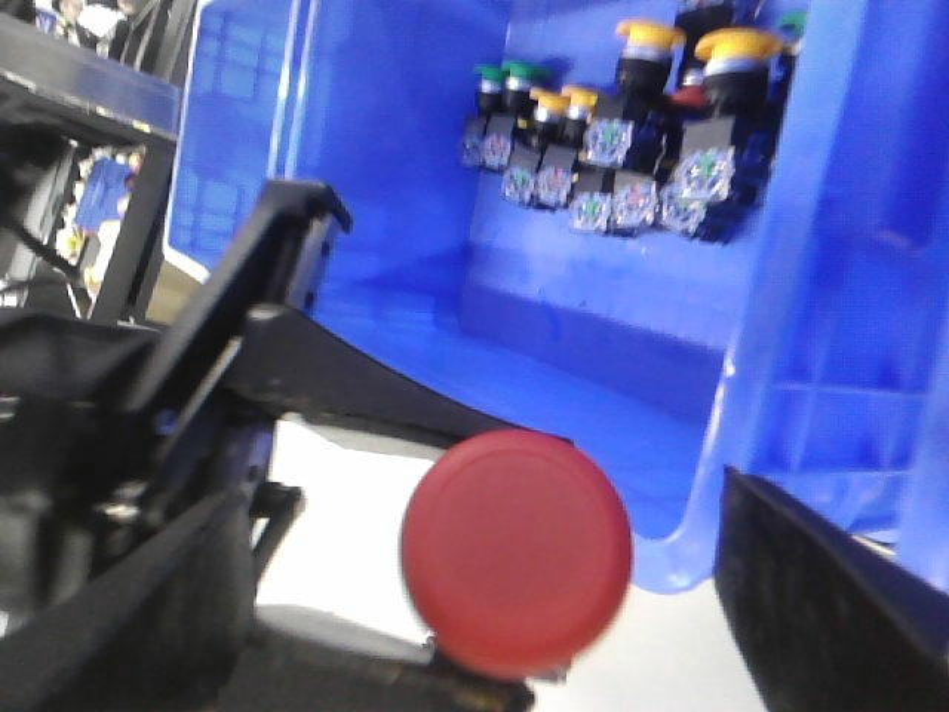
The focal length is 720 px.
Which direction and how far sideways to align the fingertips with the red button near (519, 540)?
right by 6 mm
